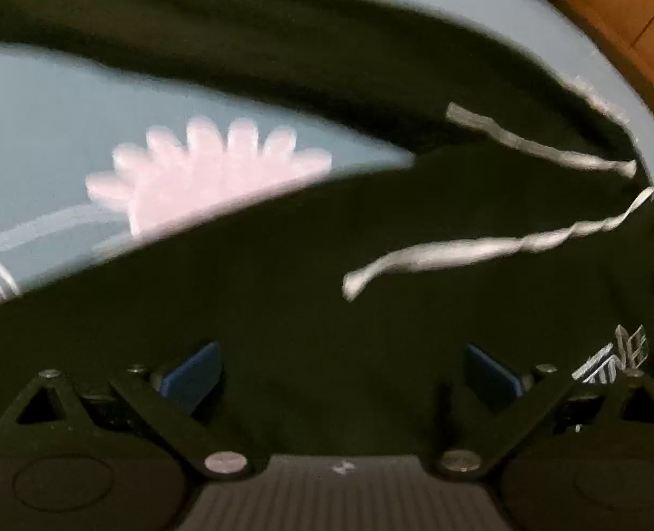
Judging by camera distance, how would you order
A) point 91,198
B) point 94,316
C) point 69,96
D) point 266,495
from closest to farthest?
point 266,495, point 94,316, point 91,198, point 69,96

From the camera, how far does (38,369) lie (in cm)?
13.1

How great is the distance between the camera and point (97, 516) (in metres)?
0.043

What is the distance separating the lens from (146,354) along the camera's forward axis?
0.494 ft

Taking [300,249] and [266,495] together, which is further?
[300,249]

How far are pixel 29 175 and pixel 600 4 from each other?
112.2 cm

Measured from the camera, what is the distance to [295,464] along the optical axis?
0.062 meters

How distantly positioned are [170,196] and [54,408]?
0.461ft

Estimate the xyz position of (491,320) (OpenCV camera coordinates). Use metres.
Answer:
(0.093, 0.032, 0.212)

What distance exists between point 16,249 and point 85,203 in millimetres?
45

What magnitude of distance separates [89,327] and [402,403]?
0.143 m

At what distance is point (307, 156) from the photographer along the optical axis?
0.785 ft

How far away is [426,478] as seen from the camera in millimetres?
57

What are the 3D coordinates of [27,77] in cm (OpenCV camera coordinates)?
(-22.0, -13.3, 20.5)

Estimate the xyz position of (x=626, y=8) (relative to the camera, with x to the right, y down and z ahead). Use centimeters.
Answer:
(69.8, -59.8, 58.5)

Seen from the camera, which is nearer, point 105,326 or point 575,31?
point 105,326

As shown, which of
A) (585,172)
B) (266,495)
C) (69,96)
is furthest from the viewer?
(585,172)

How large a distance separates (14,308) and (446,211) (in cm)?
23.7

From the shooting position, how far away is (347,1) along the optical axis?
325mm

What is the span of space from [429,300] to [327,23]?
10.81 inches

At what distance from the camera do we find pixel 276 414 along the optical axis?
158mm

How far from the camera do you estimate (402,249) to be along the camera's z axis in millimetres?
212

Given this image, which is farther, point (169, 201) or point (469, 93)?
point (469, 93)
